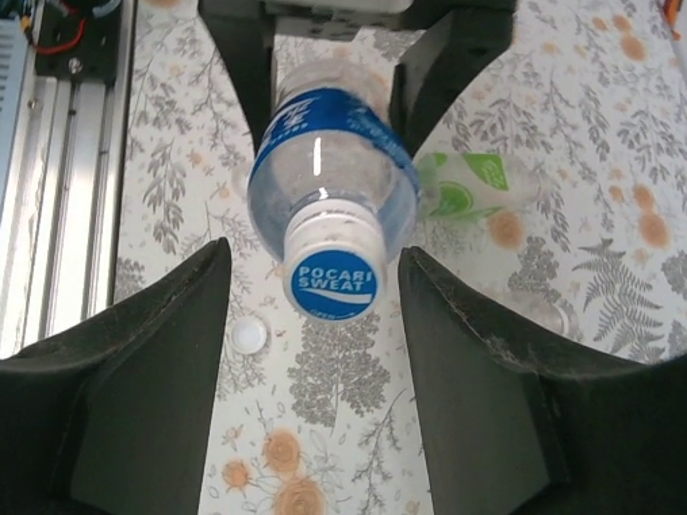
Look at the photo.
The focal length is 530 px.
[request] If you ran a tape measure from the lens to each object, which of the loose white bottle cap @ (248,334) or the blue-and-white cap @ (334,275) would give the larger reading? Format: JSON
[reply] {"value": "the loose white bottle cap"}
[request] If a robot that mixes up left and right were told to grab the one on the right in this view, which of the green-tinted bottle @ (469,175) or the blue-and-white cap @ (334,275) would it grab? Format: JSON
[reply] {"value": "the blue-and-white cap"}
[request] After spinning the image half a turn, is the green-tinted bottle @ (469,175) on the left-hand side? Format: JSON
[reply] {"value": "yes"}
